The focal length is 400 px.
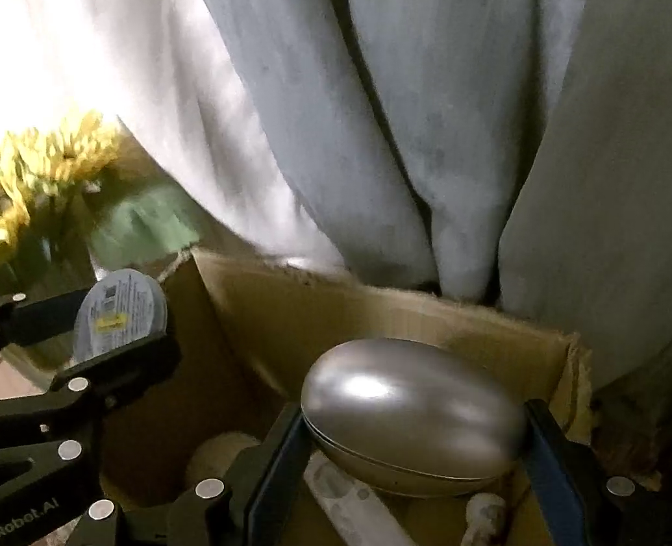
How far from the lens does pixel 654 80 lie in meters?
0.082

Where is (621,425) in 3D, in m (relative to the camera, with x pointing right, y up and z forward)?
(0.204, -0.111, 0.220)

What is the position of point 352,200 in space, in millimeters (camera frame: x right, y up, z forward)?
(8, 40, 218)

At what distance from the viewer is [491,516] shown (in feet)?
0.630

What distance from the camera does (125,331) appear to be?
14.9 centimetres

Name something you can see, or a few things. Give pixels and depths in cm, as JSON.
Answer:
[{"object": "white remote", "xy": [380, 545], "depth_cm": 19.9}, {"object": "silver egg-shaped case", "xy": [406, 409], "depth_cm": 8.7}]

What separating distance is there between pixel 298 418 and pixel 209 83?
279mm

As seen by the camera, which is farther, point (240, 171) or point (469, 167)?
point (240, 171)

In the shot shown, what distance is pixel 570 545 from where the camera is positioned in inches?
2.13

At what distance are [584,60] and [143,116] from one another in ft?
0.920

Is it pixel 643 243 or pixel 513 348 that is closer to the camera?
pixel 643 243

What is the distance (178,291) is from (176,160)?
108mm

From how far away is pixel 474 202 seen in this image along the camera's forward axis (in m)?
0.202

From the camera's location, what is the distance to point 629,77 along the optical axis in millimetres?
86

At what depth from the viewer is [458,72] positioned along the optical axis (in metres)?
0.155

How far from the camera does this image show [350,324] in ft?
0.691

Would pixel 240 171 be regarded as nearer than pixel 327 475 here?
No

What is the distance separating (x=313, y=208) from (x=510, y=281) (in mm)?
126
